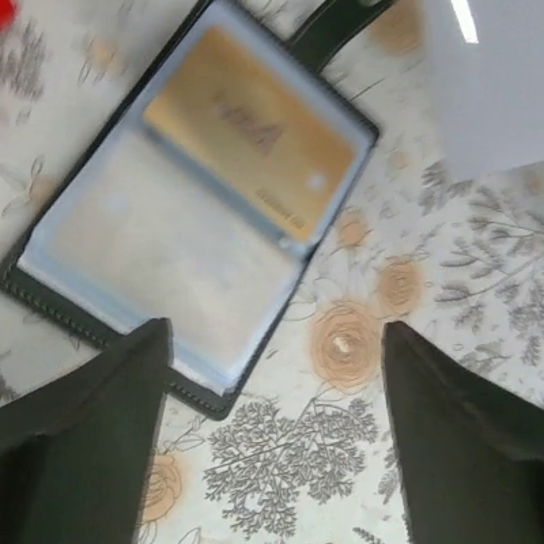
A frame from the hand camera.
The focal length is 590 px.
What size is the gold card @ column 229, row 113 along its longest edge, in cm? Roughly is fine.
8 centimetres.
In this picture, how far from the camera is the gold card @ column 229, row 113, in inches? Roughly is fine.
9 inches.
